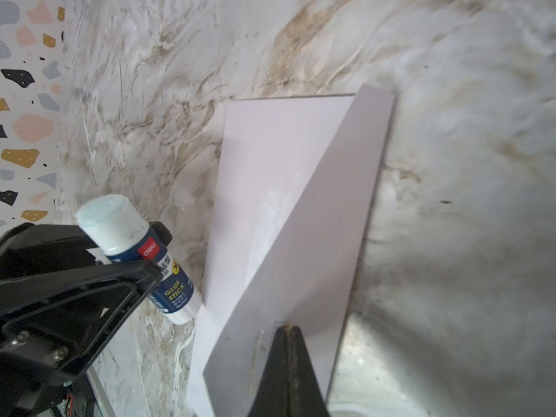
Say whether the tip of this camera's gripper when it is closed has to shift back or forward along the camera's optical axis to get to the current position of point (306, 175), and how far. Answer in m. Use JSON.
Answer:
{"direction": "forward", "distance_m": 0.028}

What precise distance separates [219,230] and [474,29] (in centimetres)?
16.1

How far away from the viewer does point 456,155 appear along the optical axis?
8.3 cm

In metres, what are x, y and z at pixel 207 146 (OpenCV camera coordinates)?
(-0.053, -0.044, 0.179)

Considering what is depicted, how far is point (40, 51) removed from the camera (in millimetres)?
515

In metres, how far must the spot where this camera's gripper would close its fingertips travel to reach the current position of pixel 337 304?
0.028

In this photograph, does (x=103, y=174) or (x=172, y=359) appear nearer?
(x=172, y=359)

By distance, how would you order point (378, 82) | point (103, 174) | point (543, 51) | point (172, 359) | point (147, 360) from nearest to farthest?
1. point (543, 51)
2. point (378, 82)
3. point (172, 359)
4. point (147, 360)
5. point (103, 174)

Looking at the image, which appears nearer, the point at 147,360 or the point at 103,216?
the point at 103,216

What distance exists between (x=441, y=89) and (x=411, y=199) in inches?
1.58

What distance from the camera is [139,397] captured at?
0.252 m

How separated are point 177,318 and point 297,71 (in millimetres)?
164

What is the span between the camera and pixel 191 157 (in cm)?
19.2

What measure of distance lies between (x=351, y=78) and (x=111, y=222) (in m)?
0.132

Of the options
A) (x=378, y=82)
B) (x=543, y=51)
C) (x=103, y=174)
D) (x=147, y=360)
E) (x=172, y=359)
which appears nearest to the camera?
(x=543, y=51)

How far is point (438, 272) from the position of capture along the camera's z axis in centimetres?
8.6

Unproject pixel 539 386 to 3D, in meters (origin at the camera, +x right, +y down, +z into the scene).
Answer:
(0.081, 0.052, 0.069)

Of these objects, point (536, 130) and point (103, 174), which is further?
point (103, 174)

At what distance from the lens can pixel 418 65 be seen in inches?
3.56

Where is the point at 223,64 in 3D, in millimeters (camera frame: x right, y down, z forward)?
(-38, -95, 167)

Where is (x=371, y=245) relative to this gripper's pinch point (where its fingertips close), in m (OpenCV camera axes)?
(0.038, -0.034, 0.007)

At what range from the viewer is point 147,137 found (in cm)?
24.4

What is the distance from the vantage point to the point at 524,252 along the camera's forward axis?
0.235ft

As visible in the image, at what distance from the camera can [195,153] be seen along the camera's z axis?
0.619ft

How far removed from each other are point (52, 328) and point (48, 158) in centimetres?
61.2

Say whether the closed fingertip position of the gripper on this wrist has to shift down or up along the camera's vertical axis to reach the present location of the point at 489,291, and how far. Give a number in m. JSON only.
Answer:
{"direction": "up", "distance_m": 0.023}

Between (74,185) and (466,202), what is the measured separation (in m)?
0.542
